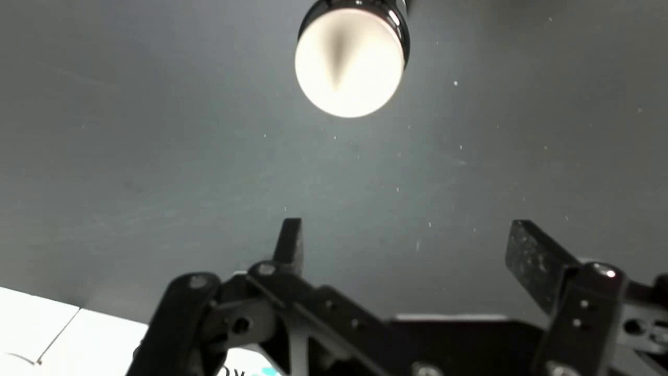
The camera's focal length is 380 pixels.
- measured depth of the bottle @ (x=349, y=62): 5.4 inches
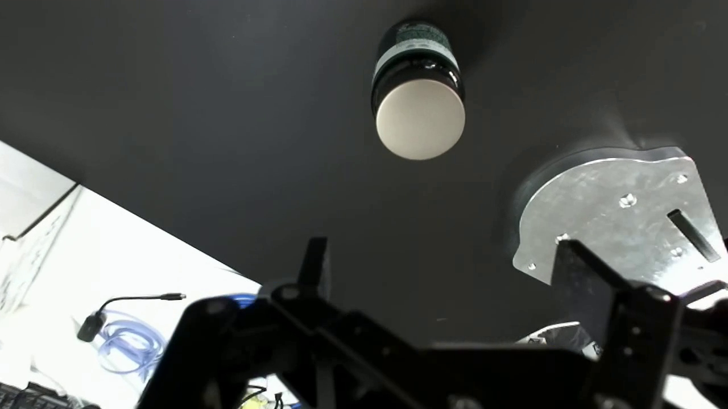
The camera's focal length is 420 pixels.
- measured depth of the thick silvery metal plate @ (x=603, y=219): 16.5 inches
